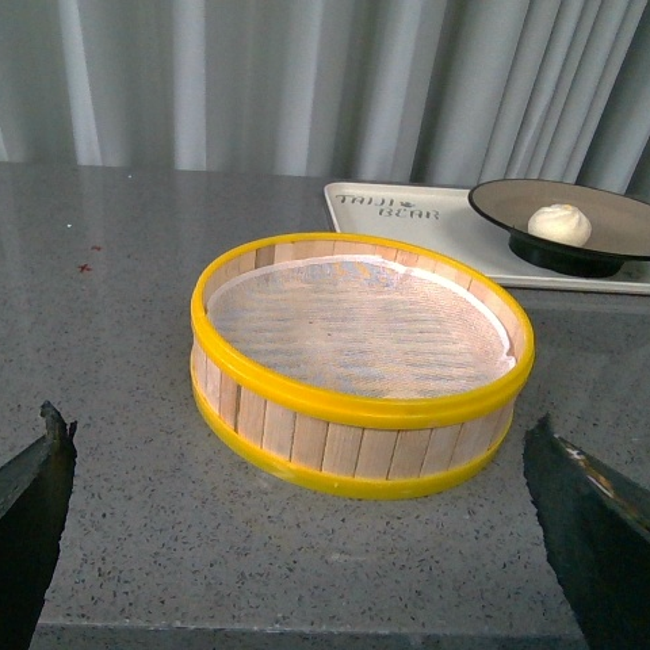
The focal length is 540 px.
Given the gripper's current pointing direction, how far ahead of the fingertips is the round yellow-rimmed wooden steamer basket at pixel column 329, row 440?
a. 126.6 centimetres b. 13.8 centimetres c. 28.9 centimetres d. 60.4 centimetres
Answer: b
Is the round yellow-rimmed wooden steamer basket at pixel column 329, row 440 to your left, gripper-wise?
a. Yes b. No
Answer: b
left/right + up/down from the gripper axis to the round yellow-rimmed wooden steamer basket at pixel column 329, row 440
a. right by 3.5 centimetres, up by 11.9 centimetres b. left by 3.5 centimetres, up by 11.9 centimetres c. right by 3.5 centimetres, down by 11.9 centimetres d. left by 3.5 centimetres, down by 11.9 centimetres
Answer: c
